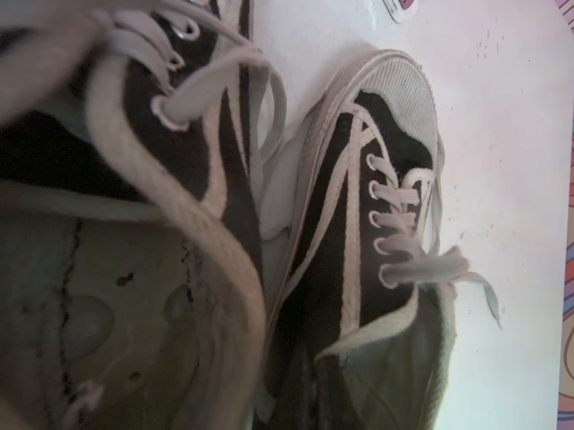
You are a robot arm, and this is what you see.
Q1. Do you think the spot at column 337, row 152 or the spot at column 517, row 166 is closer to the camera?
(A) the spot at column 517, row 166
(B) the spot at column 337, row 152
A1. (B)

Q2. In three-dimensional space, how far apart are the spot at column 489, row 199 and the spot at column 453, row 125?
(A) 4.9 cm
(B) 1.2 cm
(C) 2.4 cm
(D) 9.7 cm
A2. (D)

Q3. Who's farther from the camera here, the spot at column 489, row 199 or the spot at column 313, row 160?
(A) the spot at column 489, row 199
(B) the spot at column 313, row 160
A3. (A)

